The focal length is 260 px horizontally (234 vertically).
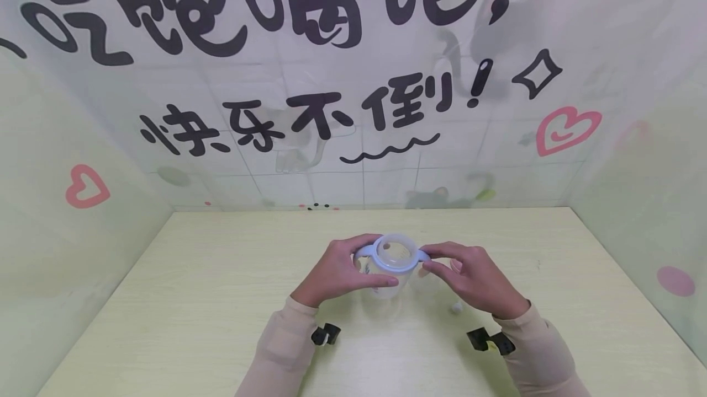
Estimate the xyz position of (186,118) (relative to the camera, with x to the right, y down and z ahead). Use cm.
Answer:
(-30.8, -15.1, 46.0)

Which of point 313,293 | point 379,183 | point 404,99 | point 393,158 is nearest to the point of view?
point 313,293

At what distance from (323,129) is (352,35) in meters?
0.17

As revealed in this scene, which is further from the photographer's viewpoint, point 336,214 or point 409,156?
point 336,214

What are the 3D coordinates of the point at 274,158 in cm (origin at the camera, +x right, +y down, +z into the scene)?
(-18.0, -8.5, 53.5)

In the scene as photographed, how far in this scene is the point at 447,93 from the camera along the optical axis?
0.45 metres

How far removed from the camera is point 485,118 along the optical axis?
1.603ft

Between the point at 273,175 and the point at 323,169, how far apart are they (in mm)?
113

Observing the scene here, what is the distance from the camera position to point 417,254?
0.38 m

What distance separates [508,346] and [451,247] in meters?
0.14

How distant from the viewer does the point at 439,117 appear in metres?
0.49

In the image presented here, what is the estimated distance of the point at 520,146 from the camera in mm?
529

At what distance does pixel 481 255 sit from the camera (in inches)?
13.19

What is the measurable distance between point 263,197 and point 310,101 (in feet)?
1.00

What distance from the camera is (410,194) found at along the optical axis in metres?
0.64

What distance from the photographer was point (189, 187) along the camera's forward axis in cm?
60.4

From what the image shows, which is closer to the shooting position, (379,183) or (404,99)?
(404,99)

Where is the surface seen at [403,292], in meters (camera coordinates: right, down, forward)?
(0.076, 0.202, 0.503)

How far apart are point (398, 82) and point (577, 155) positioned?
42.8 centimetres

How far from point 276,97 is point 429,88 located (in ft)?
0.84

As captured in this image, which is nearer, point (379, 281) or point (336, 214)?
point (379, 281)

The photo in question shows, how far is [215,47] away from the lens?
377 mm

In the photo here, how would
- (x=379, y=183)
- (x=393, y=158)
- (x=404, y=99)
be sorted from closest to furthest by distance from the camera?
1. (x=404, y=99)
2. (x=393, y=158)
3. (x=379, y=183)
